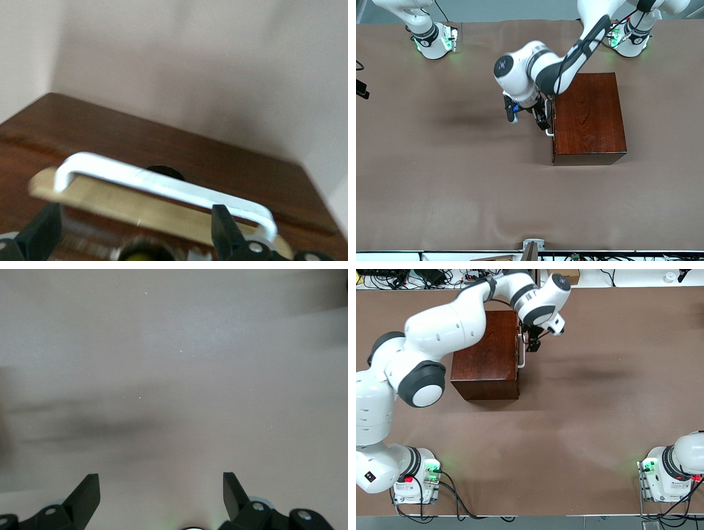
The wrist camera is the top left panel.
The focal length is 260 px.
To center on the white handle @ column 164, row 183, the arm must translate right.
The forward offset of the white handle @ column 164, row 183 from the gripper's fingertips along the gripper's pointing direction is 2cm.
